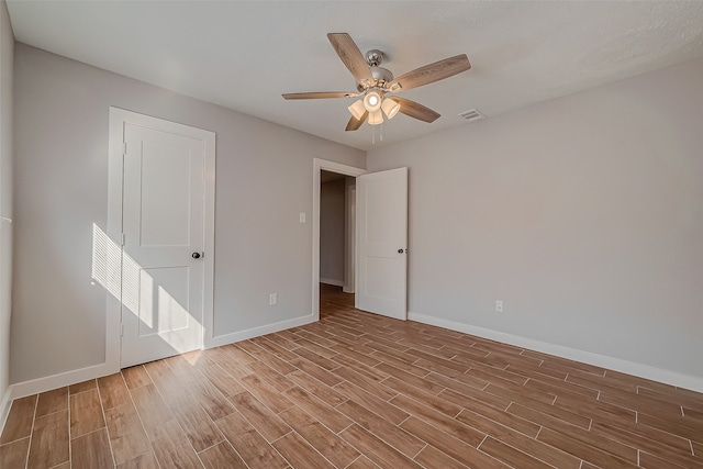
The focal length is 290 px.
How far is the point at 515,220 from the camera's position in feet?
10.2

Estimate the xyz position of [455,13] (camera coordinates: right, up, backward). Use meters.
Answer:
(0.63, 1.33, -1.76)

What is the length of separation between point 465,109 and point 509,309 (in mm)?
2191

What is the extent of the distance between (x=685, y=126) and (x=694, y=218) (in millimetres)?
710

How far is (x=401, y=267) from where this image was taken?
3.99 m

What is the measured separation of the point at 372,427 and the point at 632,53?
125 inches

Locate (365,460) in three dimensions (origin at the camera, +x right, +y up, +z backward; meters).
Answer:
(0.07, -1.17, -1.51)

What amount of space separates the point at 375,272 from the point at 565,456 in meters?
2.94

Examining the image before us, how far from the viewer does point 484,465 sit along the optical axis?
4.85ft

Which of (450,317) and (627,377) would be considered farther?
(450,317)

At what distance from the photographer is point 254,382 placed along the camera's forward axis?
7.49 feet

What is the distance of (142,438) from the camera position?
5.46ft

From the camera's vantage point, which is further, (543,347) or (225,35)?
(543,347)

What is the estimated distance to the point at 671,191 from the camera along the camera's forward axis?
2.31 m

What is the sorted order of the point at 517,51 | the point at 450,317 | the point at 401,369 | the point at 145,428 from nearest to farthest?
the point at 145,428, the point at 517,51, the point at 401,369, the point at 450,317

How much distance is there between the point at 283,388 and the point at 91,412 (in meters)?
1.22

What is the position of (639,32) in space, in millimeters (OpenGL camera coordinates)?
(1892, 1326, -1913)

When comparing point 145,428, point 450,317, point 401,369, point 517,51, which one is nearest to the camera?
point 145,428

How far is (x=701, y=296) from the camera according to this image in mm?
2197

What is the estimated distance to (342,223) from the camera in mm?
6559

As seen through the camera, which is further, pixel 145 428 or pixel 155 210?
pixel 155 210

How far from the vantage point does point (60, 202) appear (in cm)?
219

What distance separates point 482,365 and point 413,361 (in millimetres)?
611
